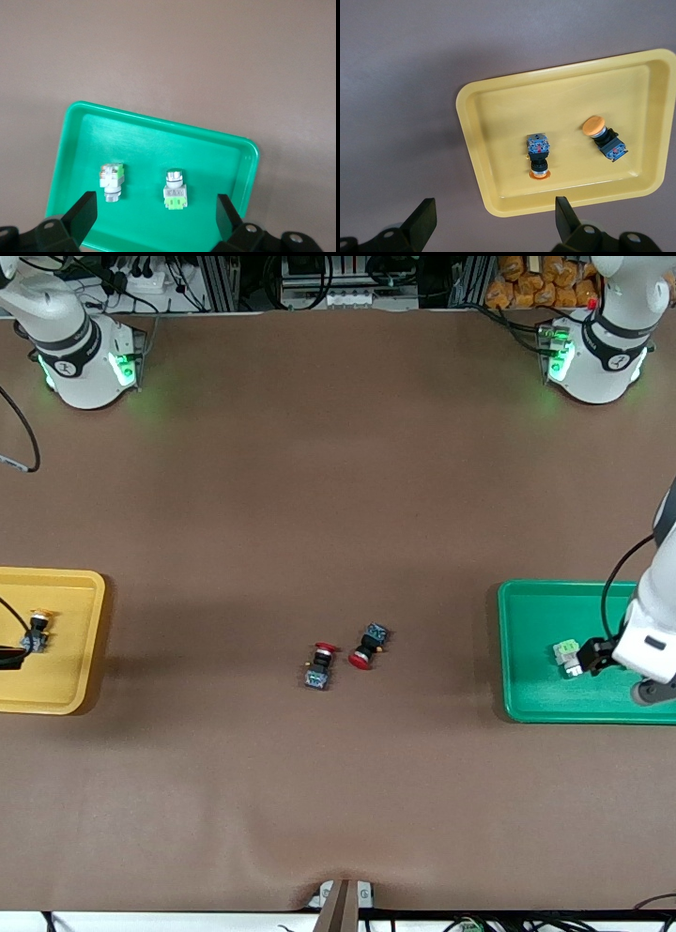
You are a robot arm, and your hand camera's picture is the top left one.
### Please say distance from gripper finger tip until the green tray located at (x=87, y=117).
A) 3 inches
B) 11 inches
C) 5 inches
B)

